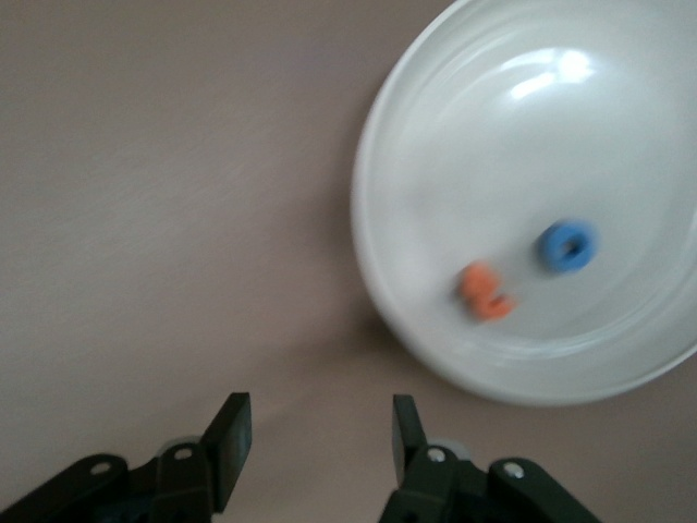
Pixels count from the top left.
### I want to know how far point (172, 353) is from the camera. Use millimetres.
223mm

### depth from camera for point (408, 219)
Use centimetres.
20.5cm

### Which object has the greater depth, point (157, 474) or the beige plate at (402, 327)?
the beige plate at (402, 327)

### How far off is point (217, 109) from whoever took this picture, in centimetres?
20.2cm

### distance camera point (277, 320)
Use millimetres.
221mm

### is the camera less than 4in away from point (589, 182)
nope

